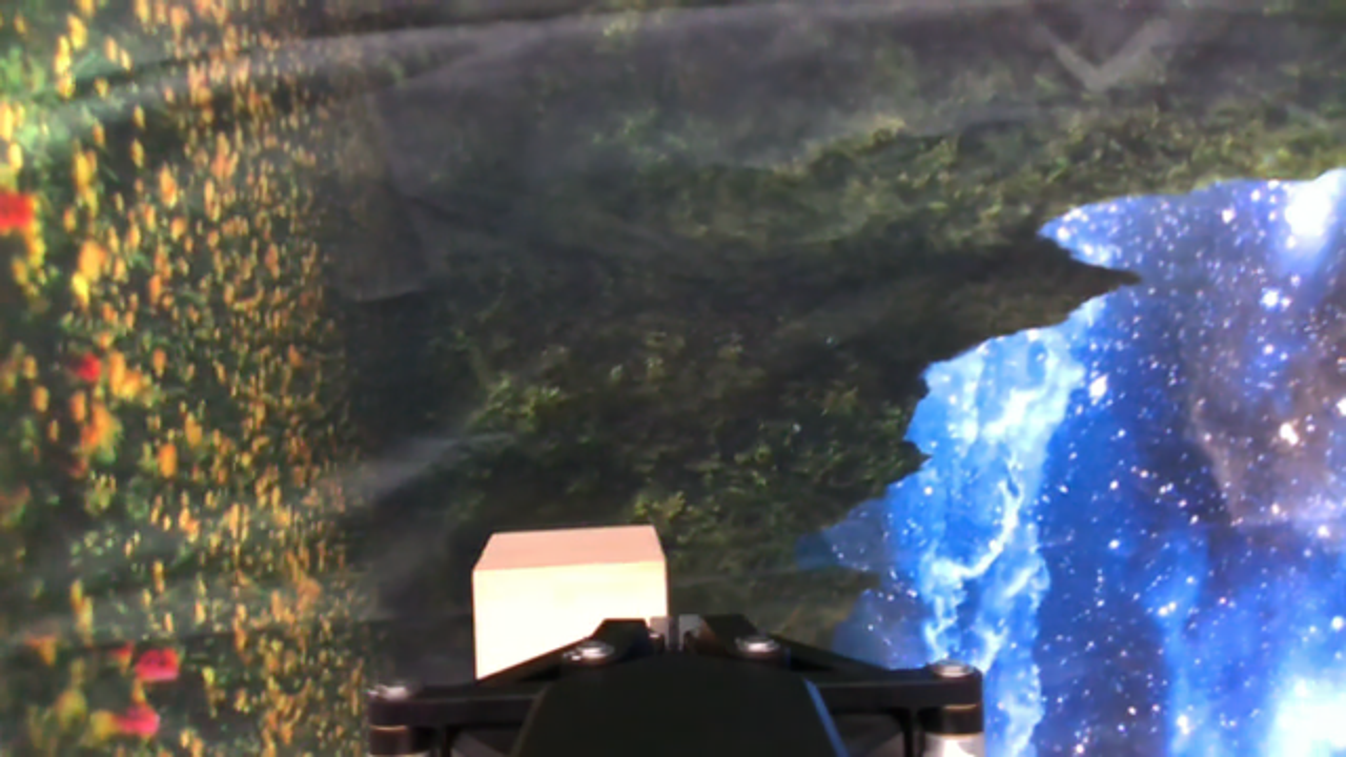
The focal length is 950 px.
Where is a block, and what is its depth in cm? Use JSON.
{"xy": [562, 579], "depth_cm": 29.8}
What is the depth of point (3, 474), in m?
0.332
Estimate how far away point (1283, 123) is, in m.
0.372
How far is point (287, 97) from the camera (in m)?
0.339
